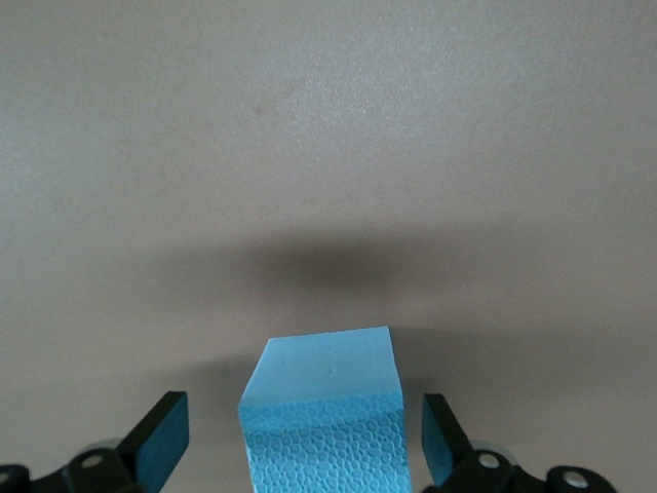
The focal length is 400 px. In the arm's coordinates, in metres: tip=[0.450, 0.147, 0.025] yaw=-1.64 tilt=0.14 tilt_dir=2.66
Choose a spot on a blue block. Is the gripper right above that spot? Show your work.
Blue block: pixel (326, 416)
Where the gripper would land: (306, 401)
Error right in the image: about 0.011 m
Error up in the image: about 0.016 m, ignoring height (the point only appears below the landing spot because of the viewpoint)
Image right, in the arm's axes = (cos(yaw), sin(yaw)) = (cos(-1.64), sin(-1.64)) = (-0.069, -0.998)
Image up, in the arm's axes = (-sin(yaw), cos(yaw)) = (0.998, -0.069)
Move = error right * image right + error up * image up = 0.011 * (-0.069, -0.998) + 0.016 * (0.998, -0.069) = (0.015, -0.012) m
Goal = tip + move = (0.450, 0.147) + (0.015, -0.012) = (0.465, 0.135) m
Length of the move = sqrt(0.015^2 + (-0.012)^2) = 0.019 m
Lined up (within 0.02 m)? 0.019 < 0.02, so yes
